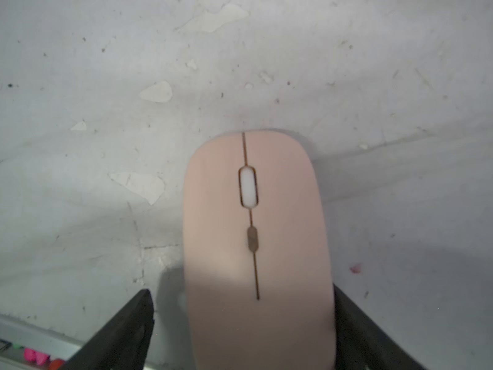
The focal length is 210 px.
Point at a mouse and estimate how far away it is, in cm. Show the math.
Position in the image: (258, 288)
Opposite edges: (184, 255), (327, 248)
Size in the image = √((327 − 184)² + (255 − 248)²) = 143 px
Physical size ≈ 5.7 cm
Depth = focal length × physical size ÷ size in the image = 210 × 5.7 ÷ 143 = 8.4 cm
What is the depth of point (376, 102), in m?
0.102
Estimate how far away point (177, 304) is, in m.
0.104
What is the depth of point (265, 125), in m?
0.106
